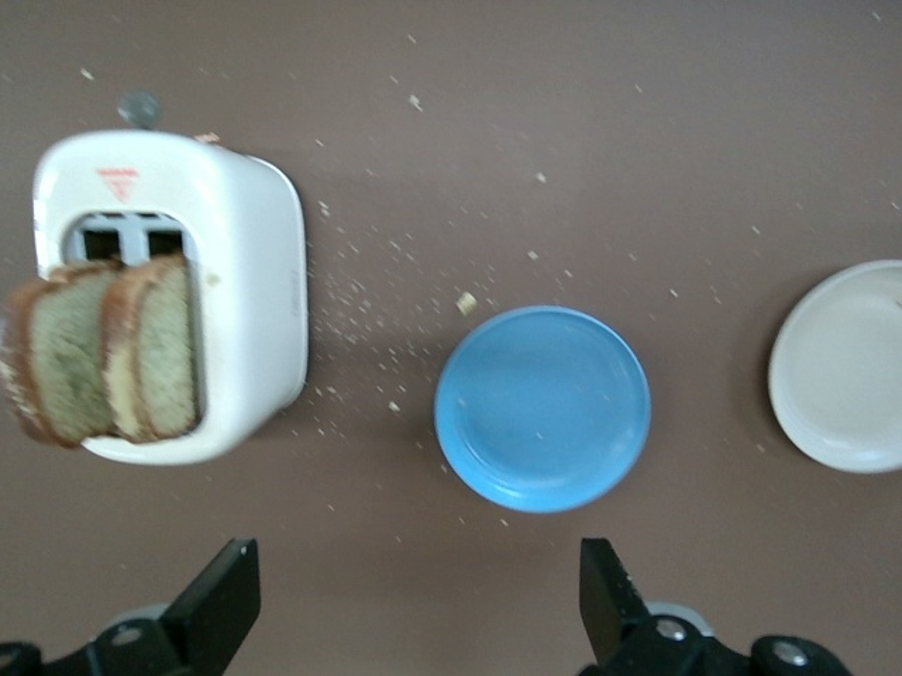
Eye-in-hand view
Someone who gets it wrong says the white toaster is on which side of the gripper in the camera view, left or right? -> right
For someone facing the lens head-on, which arm, right or left, could reach the white toaster without crossing their body? -> right
